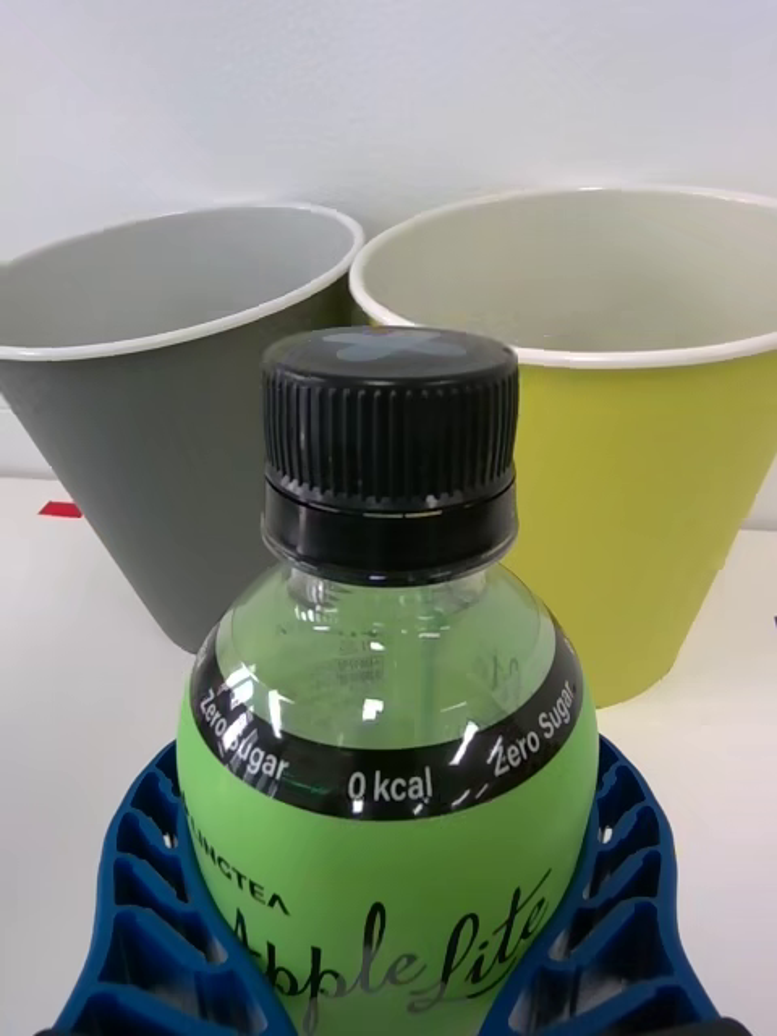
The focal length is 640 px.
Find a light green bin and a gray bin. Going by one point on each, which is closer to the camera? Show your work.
Light green bin: pixel (649, 437), depth ≈ 21.9 cm
Gray bin: pixel (152, 411), depth ≈ 27.0 cm
Depths: 21.9 < 27.0
Closer to the camera: light green bin
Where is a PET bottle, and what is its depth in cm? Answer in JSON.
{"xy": [386, 761], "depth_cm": 8.0}
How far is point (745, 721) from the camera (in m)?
0.343
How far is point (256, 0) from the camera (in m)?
0.322
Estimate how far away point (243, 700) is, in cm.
8.9
